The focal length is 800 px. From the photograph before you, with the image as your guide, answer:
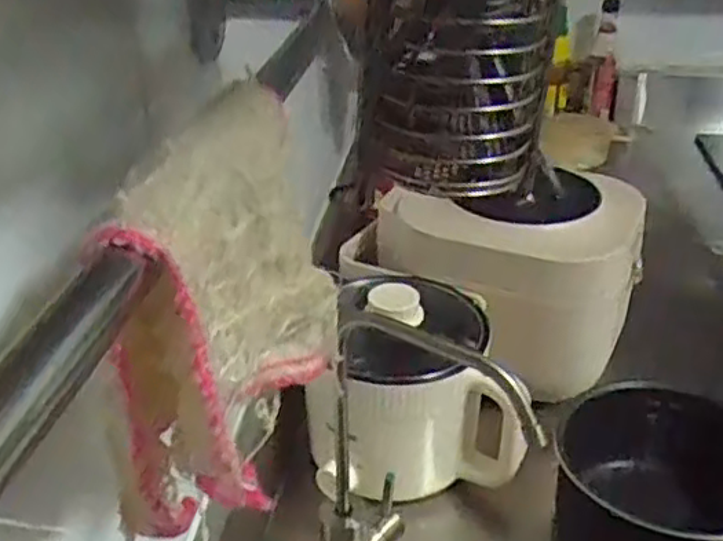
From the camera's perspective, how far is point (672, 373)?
1.306 m

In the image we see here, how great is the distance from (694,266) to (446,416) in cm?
73.3

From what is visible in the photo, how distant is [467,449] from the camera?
699mm

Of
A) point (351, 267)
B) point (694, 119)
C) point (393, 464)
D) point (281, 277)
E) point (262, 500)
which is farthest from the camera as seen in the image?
point (694, 119)

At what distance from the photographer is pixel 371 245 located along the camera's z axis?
0.782 m

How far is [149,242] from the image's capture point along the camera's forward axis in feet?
0.669

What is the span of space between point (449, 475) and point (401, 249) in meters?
0.210

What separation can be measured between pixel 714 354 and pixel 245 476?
1.228m

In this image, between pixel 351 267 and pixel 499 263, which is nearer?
pixel 499 263

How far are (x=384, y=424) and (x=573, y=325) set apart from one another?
0.722ft

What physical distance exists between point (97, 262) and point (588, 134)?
4.149 ft

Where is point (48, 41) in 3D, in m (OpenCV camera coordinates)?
(-0.162, -0.119, 0.411)

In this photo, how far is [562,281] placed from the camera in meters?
0.731

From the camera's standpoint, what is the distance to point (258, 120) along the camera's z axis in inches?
11.34

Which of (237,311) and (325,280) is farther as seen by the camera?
(325,280)

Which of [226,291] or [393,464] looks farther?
[393,464]

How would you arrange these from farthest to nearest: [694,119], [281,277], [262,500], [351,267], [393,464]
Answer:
[694,119] > [351,267] > [393,464] > [281,277] > [262,500]

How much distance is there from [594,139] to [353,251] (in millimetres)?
726

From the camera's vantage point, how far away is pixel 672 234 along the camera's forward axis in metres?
1.226

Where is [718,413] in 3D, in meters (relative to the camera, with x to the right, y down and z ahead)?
(0.316, 0.127, 0.712)

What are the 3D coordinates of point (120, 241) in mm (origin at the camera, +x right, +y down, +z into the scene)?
(-61, -7, 202)

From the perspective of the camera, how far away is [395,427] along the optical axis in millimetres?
671

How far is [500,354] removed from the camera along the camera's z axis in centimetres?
80.1
